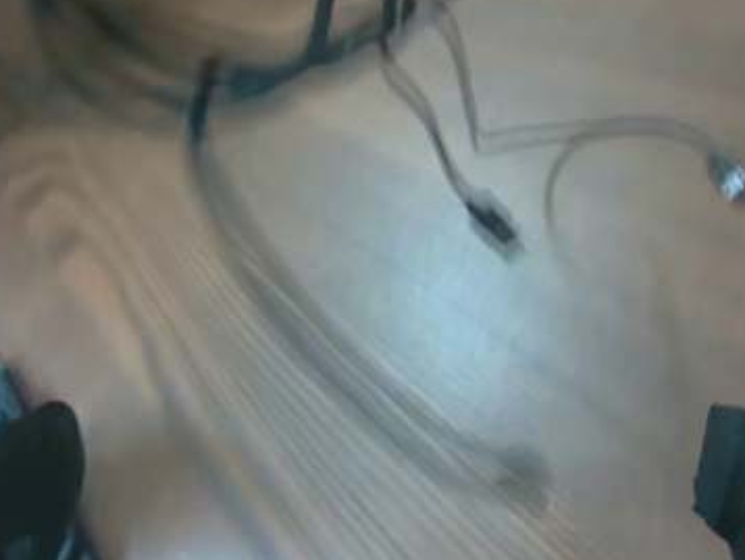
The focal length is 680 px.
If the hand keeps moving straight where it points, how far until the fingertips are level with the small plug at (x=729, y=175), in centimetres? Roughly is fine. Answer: In the pointing direction, the distance still to close between the jaws and the small plug at (x=729, y=175) is 31 cm.
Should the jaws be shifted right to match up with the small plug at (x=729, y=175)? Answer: Yes
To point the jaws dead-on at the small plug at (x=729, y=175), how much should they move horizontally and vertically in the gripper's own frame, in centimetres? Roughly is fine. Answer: The alignment correction needed for the small plug at (x=729, y=175) in the gripper frame is 20 cm right and 9 cm down.
